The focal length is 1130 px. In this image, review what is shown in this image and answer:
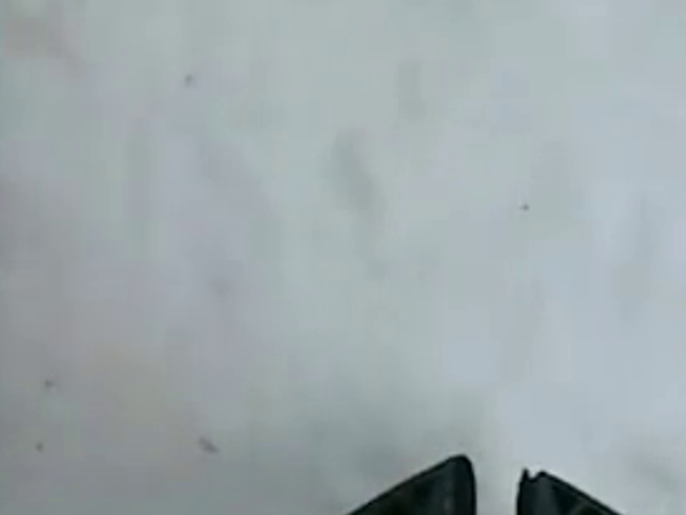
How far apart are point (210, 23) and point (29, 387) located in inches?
2.01

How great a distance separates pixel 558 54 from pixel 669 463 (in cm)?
5.4

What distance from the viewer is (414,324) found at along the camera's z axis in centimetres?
14.5

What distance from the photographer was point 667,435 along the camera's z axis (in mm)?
138

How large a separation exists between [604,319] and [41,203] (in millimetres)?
72

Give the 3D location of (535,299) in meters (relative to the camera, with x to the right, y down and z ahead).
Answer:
(0.024, 0.005, 0.143)

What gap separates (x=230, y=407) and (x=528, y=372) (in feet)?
0.124

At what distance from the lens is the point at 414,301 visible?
0.477ft

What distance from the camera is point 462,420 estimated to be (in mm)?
142

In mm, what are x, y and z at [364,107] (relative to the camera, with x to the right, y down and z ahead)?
(3, -19, 149)

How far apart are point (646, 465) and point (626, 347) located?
1.5 cm

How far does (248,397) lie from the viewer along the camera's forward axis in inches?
5.78

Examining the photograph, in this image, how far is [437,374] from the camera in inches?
5.65

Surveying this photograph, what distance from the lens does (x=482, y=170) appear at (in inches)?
5.73

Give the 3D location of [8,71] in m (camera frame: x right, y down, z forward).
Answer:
(-0.041, -0.023, 0.158)

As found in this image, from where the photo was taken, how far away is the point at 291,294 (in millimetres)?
148

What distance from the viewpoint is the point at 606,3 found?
0.144 meters
